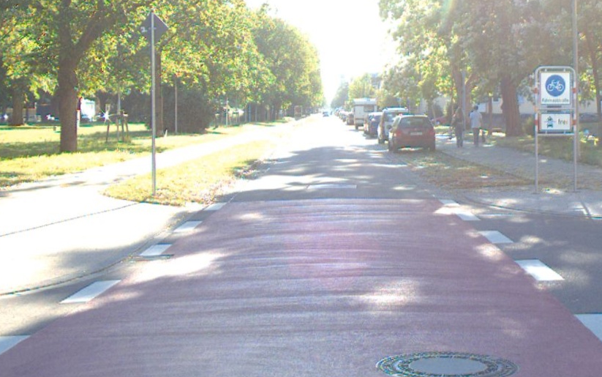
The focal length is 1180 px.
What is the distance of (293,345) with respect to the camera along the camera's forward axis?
767cm

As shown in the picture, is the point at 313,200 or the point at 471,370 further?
the point at 313,200

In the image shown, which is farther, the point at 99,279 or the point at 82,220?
the point at 82,220

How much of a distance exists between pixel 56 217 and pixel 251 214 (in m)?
2.96

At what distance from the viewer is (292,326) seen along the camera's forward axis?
27.5 ft

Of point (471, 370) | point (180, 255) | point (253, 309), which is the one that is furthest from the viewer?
point (180, 255)

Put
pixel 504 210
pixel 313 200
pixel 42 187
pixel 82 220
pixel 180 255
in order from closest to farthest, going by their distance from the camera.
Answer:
pixel 180 255 → pixel 82 220 → pixel 504 210 → pixel 313 200 → pixel 42 187

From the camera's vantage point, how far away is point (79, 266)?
12753 millimetres

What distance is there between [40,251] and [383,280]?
4.89 meters

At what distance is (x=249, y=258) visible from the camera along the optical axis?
12902 mm

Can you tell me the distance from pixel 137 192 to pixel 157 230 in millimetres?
5539

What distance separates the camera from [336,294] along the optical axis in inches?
389

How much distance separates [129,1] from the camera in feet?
123

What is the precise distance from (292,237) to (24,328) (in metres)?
6.28

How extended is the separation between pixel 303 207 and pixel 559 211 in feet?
13.5

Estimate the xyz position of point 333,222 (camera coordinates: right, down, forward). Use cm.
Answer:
(45, 46, 1661)

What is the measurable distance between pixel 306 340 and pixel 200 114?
2641 inches

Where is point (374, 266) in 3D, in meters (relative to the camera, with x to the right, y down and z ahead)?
(0.73, 0.73, 11.69)

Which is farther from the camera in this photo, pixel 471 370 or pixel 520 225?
pixel 520 225

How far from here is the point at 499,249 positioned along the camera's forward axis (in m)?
12.7

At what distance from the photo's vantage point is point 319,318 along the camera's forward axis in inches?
351

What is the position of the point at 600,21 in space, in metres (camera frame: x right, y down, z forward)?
(10.35, -5.47, 40.06)

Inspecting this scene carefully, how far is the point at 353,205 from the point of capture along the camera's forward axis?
19205mm
